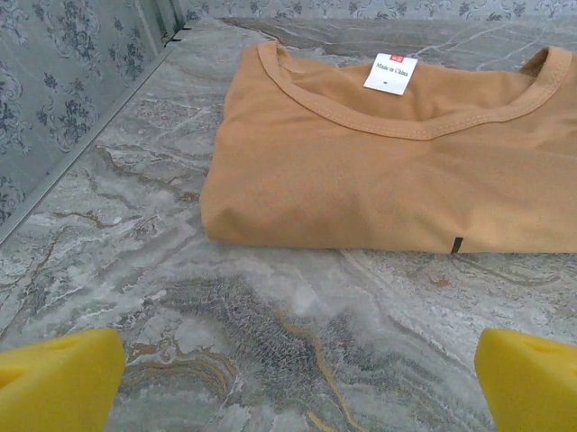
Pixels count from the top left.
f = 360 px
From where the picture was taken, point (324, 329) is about 159 millimeters away.
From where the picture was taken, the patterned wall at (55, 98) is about 313 millimeters away.
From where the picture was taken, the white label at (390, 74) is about 222 millimeters away.
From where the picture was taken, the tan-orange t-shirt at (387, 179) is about 172 millimeters away.
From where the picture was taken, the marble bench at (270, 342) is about 157 millimeters away.
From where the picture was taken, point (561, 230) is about 146 millimeters away.
